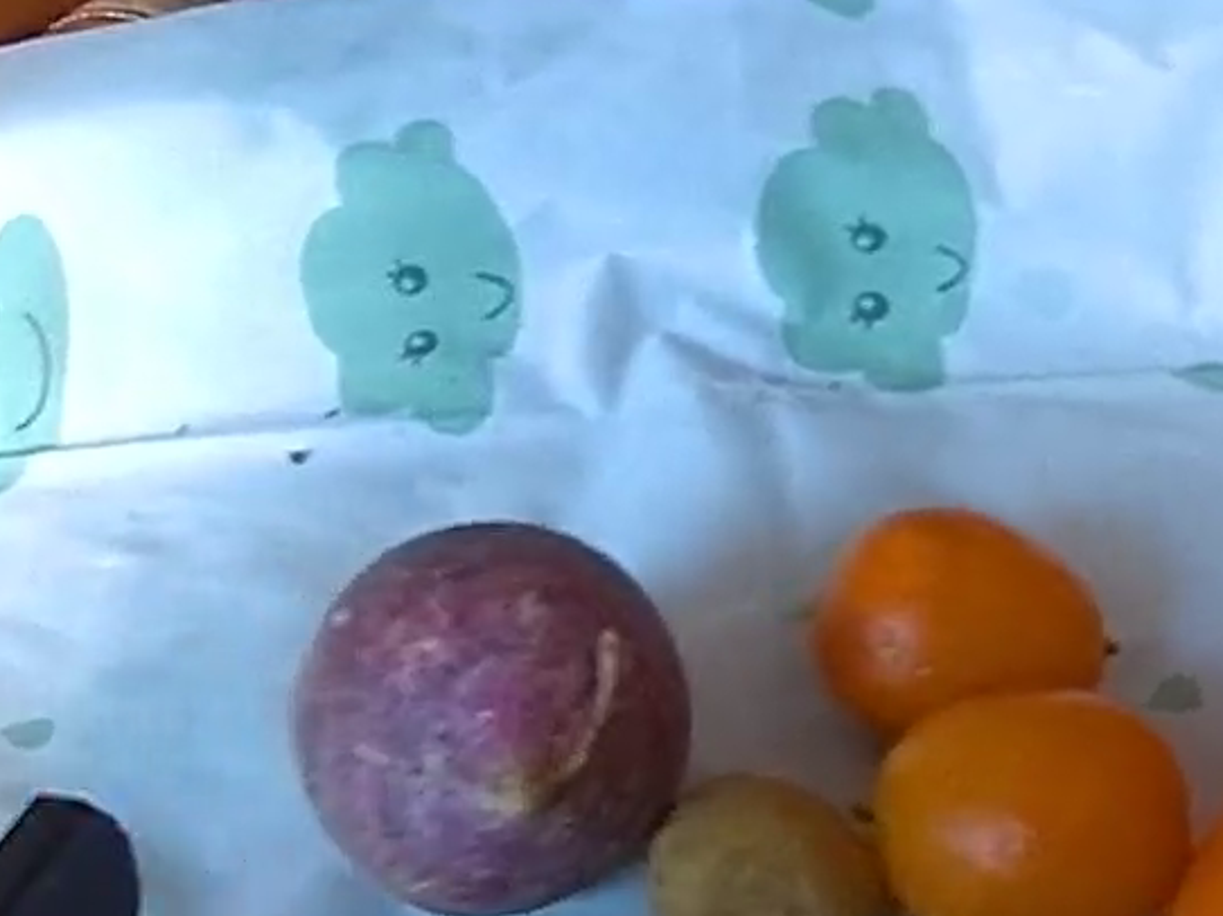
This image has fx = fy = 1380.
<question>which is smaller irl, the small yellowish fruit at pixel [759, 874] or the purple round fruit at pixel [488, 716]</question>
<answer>The small yellowish fruit.</answer>
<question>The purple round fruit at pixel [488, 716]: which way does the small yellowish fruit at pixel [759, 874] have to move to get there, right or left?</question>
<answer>Left.</answer>
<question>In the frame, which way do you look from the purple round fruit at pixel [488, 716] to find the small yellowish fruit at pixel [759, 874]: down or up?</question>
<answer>Down.</answer>
